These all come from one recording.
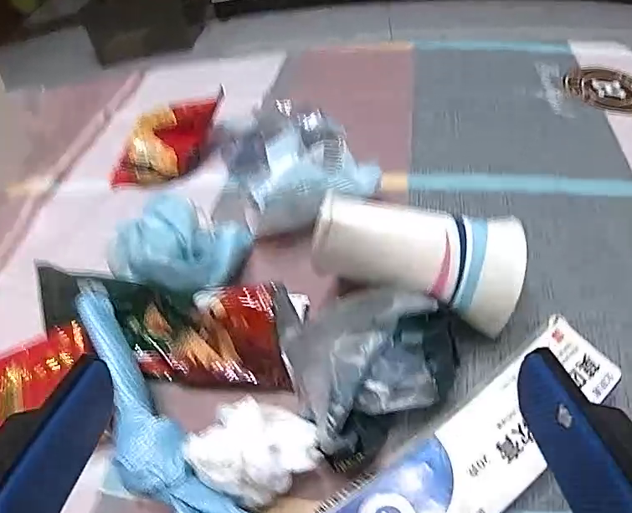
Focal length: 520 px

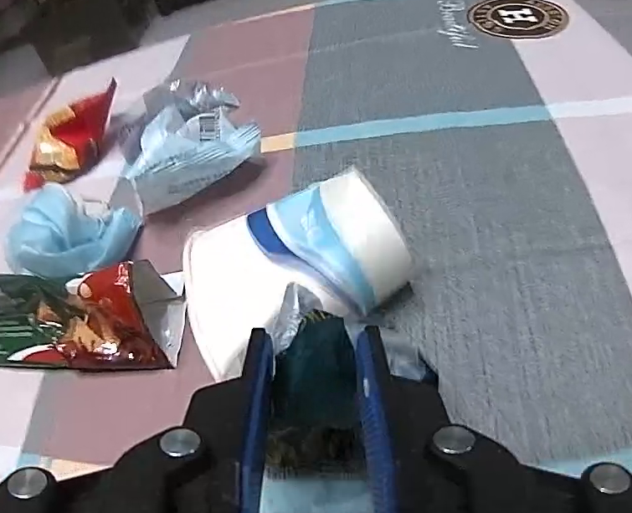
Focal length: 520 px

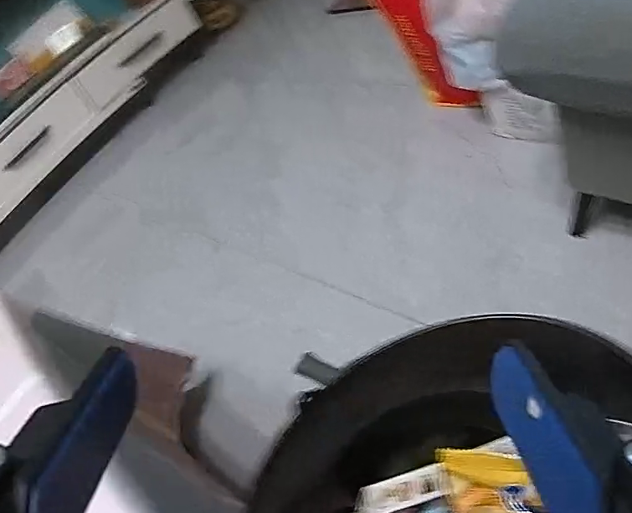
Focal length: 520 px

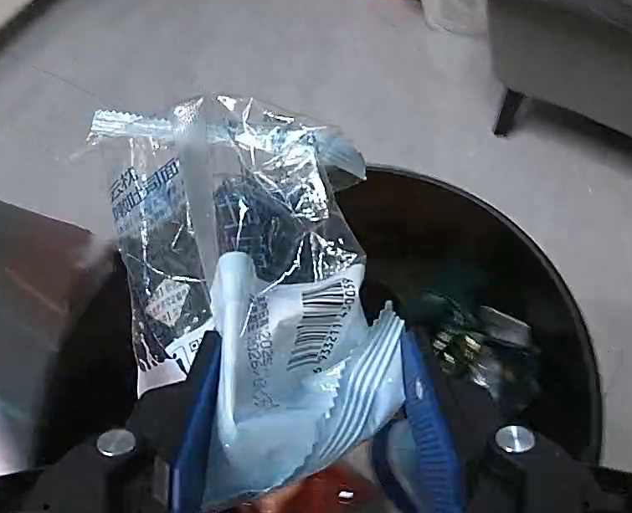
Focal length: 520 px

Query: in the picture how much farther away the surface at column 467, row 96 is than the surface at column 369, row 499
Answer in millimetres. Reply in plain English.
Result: By about 607 millimetres.
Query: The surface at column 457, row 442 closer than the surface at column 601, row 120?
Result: yep
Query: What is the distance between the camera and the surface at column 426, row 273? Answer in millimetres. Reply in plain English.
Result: Around 225 millimetres.
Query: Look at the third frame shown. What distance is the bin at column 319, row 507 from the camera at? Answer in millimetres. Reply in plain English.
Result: It's about 283 millimetres away.
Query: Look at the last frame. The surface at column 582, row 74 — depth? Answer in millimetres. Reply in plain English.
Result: Maybe 519 millimetres.
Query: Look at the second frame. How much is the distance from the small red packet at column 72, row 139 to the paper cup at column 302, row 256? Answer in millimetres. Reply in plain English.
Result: I get 230 millimetres.
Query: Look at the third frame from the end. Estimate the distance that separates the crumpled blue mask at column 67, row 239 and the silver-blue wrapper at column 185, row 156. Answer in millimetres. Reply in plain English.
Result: Somewhere around 74 millimetres.
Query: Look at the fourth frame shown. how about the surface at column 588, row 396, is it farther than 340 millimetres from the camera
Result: nope
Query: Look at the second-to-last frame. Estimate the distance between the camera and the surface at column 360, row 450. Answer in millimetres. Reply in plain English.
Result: 295 millimetres.
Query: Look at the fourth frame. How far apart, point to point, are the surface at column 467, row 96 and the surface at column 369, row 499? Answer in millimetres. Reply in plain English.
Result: Looks like 738 millimetres.
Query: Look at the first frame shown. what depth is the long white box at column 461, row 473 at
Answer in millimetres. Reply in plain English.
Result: It's about 170 millimetres away.
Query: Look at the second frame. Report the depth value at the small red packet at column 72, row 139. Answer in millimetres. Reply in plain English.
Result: The depth is 328 millimetres.
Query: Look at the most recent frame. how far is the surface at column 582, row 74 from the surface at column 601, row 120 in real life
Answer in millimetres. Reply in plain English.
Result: 72 millimetres
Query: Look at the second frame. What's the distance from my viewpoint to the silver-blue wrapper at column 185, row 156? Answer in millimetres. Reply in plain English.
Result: That's 257 millimetres.
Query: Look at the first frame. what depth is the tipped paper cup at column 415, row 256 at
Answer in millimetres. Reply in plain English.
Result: About 195 millimetres from the camera.
